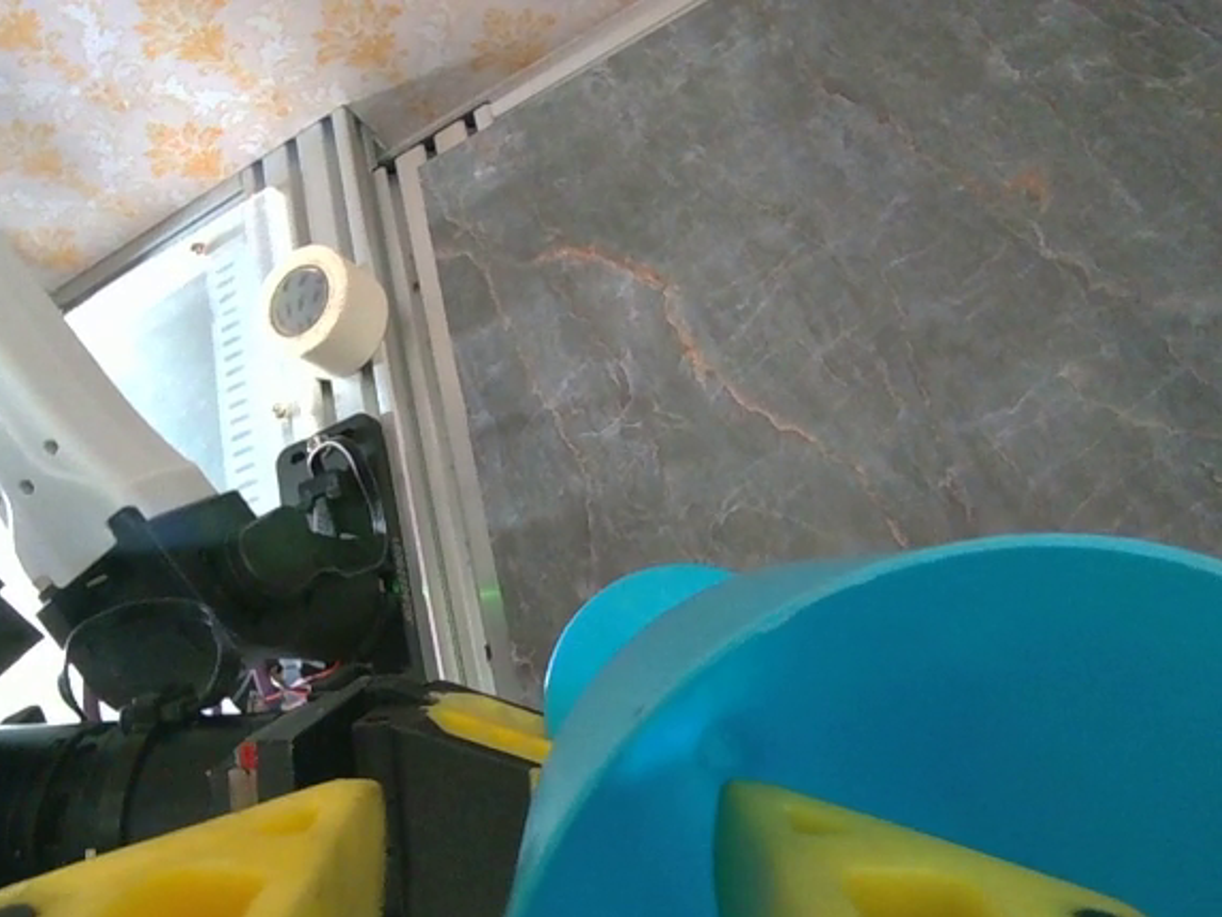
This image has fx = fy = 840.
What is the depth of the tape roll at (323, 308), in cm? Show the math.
Real size ≈ 7.3 cm
Edges: (271, 272), (379, 345)
Size in pixels = √((379 - 271)² + (345 - 272)²) = 130 px
Distance from the camera = focal length · real size / size in pixels = 840 · 7.3 / 130 = 47.2 cm
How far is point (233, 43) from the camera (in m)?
0.47
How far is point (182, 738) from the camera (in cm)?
21.5
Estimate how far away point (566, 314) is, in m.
0.42
